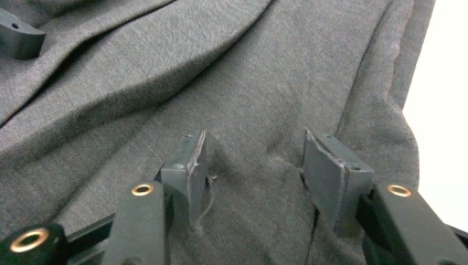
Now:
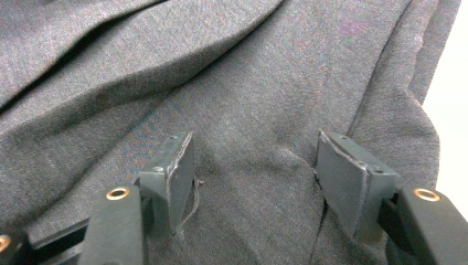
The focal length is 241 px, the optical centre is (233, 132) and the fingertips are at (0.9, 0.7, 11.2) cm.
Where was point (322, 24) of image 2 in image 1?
[304, 34]
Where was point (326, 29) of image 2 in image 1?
[307, 38]
